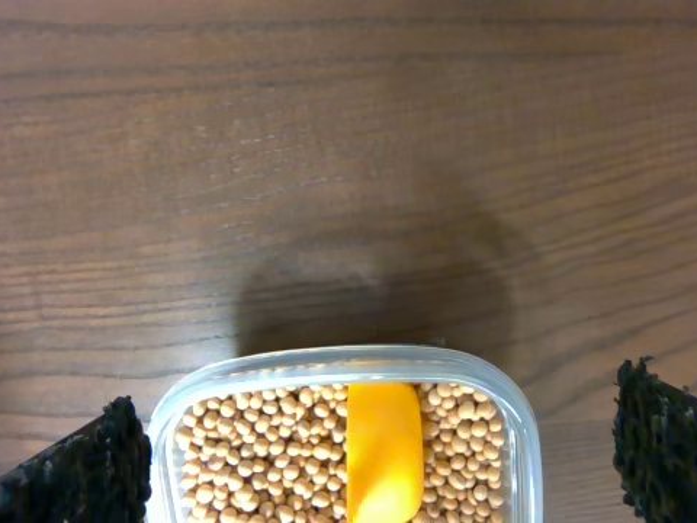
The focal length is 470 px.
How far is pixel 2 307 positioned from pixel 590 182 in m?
0.321

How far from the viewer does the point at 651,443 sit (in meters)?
0.078

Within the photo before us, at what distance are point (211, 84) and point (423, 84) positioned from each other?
0.347 ft

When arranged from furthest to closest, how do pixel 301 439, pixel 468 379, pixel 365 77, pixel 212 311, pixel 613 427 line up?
pixel 212 311, pixel 365 77, pixel 301 439, pixel 468 379, pixel 613 427

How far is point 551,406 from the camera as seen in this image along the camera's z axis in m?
0.256

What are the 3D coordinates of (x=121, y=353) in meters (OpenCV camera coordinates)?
(-0.125, 0.051, 0.263)

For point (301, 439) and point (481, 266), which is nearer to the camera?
point (301, 439)

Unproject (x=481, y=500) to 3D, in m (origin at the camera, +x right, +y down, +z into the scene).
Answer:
(0.058, 0.104, 0.203)

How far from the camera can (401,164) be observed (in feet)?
0.783

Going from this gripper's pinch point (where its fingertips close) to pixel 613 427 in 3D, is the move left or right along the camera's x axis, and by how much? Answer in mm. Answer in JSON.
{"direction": "right", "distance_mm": 49}

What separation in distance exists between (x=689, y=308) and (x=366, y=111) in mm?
200

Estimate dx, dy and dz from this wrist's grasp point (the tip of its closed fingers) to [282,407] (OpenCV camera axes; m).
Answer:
(-0.030, 0.027, 0.103)

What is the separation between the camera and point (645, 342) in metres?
0.248

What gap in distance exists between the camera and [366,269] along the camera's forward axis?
9.77 inches

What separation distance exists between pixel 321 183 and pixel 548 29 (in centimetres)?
13.4

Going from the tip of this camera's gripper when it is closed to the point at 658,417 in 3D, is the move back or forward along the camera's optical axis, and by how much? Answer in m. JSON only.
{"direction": "back", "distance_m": 0.018}

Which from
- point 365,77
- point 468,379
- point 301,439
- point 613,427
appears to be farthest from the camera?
point 365,77

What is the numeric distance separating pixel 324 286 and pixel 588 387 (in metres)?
0.155

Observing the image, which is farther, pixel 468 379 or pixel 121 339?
pixel 121 339

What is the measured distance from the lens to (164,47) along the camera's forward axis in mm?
235

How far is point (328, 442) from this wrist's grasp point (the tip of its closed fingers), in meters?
0.118

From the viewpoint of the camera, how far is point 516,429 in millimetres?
187

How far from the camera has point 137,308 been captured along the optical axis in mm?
258

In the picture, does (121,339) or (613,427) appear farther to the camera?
(121,339)

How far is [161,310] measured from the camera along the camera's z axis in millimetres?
258

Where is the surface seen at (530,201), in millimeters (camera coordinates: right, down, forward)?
(94, -31, 238)

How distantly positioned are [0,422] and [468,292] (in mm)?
274
